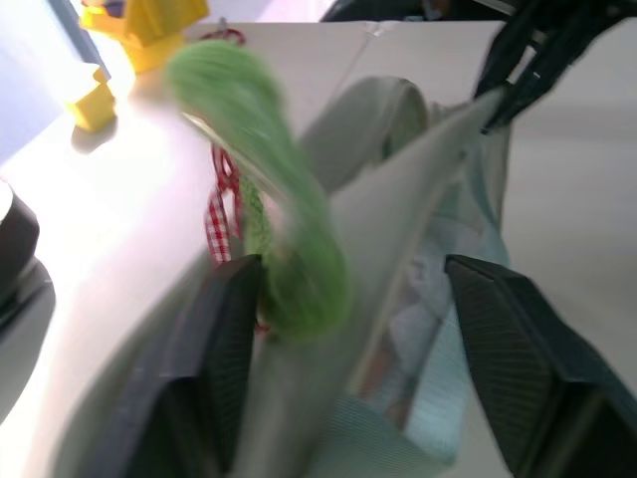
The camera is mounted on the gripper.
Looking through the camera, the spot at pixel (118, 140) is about 19.8 in away.
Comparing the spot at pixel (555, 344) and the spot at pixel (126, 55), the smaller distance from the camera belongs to the spot at pixel (555, 344).
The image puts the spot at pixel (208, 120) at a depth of 3.5 in.
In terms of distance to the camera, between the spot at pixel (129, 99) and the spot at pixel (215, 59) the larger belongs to the spot at pixel (129, 99).
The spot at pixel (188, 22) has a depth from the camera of 25.8 in.
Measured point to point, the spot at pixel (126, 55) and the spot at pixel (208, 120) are 25.8 in apart.
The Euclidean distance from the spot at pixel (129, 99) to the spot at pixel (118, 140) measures 4.5 in.
